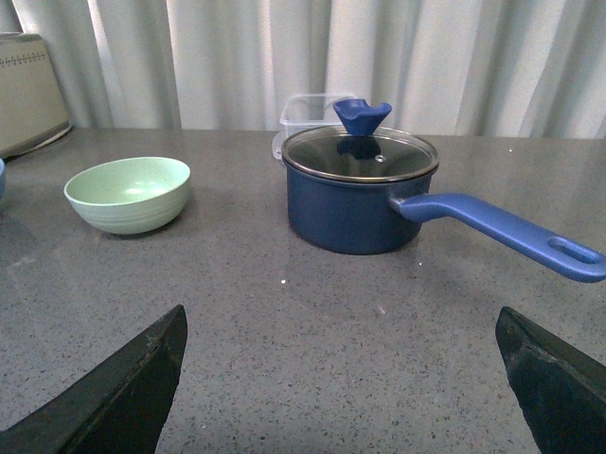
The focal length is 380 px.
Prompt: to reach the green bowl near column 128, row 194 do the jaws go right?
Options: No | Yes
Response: No

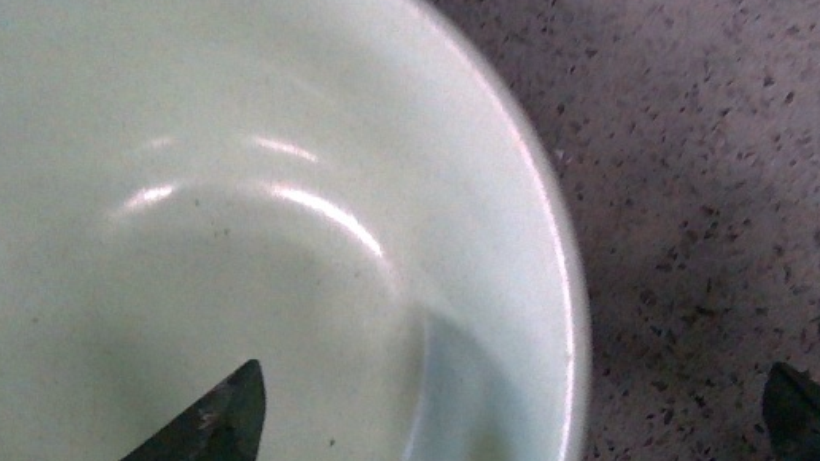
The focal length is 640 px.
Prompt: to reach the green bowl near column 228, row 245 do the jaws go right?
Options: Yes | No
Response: No

